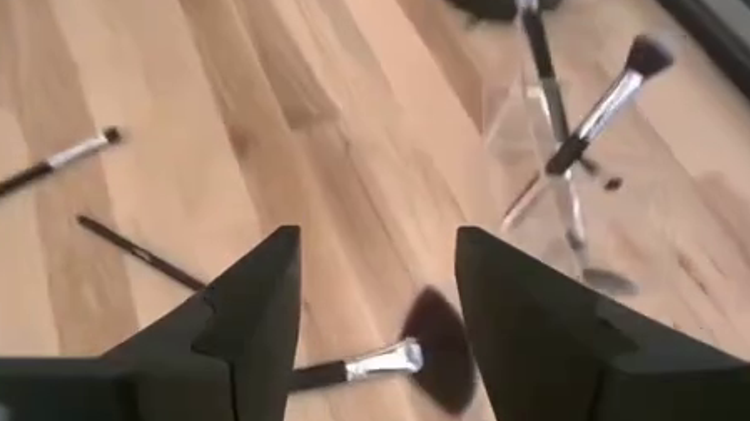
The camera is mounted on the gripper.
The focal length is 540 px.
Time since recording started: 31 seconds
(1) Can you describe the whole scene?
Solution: Several brushes with dark handles and silvery metal collars lie on a light wood-grain surface, and some at the upper right are in or on something clear. Two dark gripper fingers reach in from the bottom, with a wide, dark fan-shaped brush head between them. The image is somewhat blurry.
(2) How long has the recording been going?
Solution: The recording has been going for 31 seconds.
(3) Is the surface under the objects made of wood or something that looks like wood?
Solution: Yes, the surface has a light wood-grain look.
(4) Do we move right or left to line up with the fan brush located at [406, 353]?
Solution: right
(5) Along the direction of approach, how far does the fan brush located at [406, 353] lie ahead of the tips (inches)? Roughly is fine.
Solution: 6
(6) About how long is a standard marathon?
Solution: About 42 kilometres.
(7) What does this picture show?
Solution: It shows several makeup-style brushes scattered on a wood-grain surface, with two dark gripper fingers in the foreground.
